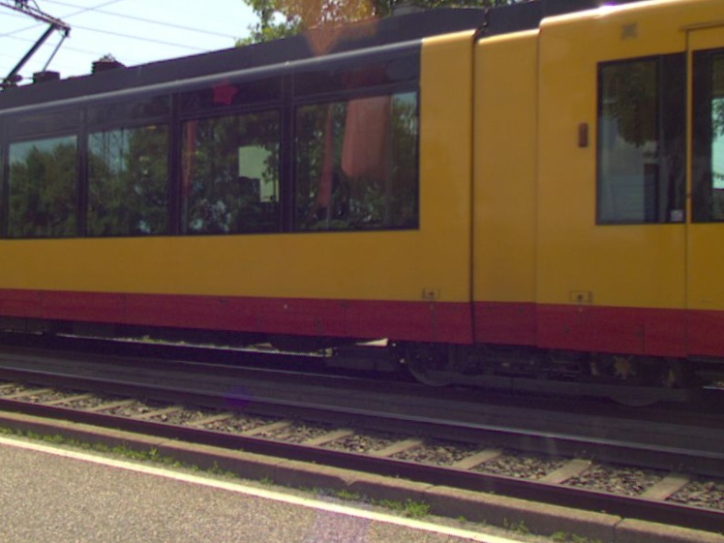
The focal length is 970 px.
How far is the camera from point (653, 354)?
26.9ft

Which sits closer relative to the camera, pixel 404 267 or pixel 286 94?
pixel 404 267

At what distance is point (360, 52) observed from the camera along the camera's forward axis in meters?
9.49

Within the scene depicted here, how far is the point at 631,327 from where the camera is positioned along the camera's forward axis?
8246mm

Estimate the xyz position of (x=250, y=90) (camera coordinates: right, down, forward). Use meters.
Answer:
(-1.21, -1.90, 10.29)

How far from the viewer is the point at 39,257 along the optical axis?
40.2 feet

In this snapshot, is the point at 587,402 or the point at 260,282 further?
the point at 260,282

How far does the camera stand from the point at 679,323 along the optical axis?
8.07 m

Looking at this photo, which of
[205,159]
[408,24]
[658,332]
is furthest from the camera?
[205,159]

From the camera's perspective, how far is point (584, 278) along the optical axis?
843cm

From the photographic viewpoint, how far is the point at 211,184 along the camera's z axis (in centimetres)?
1417

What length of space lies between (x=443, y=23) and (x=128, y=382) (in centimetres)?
512

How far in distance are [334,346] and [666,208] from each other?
12.2 feet

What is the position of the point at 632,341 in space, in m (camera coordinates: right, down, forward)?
(2.15, 0.54, 8.27)

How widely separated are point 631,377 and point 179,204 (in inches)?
206

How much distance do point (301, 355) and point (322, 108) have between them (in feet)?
10.2

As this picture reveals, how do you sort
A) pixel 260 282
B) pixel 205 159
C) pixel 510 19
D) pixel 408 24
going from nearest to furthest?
pixel 510 19 → pixel 408 24 → pixel 260 282 → pixel 205 159

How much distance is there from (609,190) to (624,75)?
3.05ft

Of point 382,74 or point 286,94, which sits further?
point 286,94

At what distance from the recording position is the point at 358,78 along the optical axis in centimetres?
965

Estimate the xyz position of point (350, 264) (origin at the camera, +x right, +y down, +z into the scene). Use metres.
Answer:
(-0.14, -0.07, 9.63)

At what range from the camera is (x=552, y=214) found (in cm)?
873

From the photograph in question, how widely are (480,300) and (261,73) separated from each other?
11.2ft
